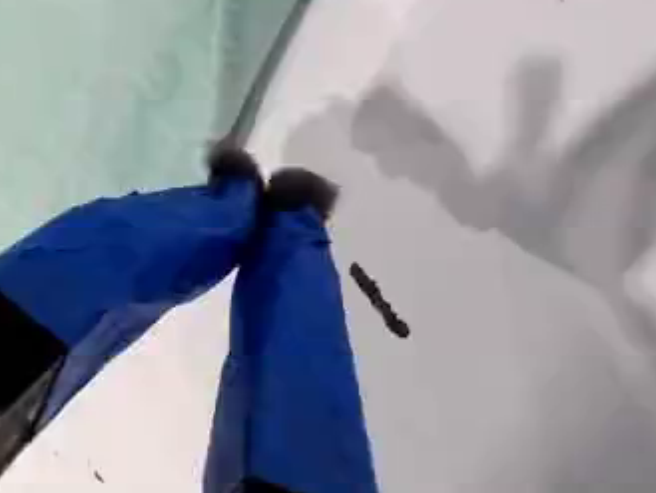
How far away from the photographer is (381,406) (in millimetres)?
187

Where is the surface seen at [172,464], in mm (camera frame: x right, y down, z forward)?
(-36, 50, 221)

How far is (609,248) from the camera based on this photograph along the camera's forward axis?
0.525ft

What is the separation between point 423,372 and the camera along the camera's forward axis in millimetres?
181

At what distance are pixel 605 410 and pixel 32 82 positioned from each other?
153mm

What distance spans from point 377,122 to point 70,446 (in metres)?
0.121

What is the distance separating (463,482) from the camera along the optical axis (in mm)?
179

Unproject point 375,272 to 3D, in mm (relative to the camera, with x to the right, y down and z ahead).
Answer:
(9, 5, 185)

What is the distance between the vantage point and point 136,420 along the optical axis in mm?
227

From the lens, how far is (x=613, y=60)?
15.7 cm

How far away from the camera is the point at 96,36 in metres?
0.220

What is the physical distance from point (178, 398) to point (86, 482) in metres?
0.044

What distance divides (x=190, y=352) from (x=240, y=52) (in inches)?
2.60

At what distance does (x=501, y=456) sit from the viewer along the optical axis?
0.571ft

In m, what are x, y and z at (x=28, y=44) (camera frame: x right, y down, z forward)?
(-0.072, -0.049, 0.234)

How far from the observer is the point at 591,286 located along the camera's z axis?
16.2 cm

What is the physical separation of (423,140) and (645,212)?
40 millimetres
